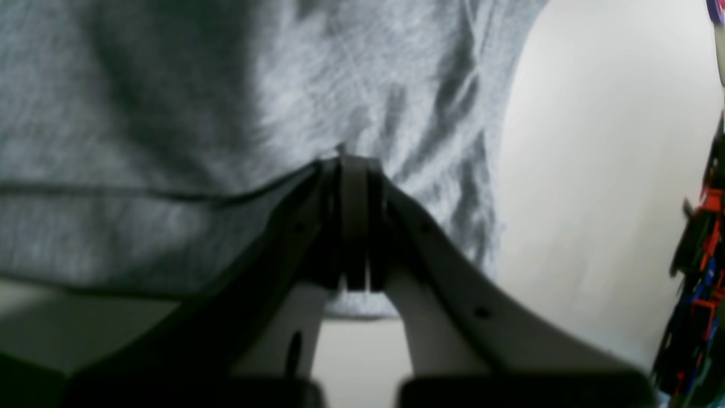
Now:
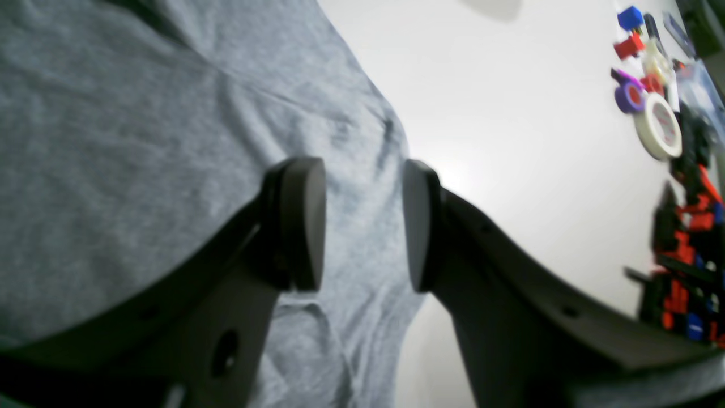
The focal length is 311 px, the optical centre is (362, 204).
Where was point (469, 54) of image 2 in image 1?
out of view
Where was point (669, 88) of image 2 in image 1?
out of view
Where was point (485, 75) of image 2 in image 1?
out of view
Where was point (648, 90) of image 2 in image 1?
out of view
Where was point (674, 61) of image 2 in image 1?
out of view
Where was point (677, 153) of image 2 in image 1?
out of view
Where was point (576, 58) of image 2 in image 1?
out of view
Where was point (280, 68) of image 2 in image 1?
out of view
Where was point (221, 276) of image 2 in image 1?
on the gripper
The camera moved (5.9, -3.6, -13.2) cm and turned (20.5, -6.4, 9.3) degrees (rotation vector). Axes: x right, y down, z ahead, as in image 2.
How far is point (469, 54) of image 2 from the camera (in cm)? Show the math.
In image 1: out of view, so can't triangulate
Estimated depth ≈ 38.4 cm
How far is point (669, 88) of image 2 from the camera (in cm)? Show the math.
In image 1: out of view, so can't triangulate
Estimated depth ≈ 57.2 cm
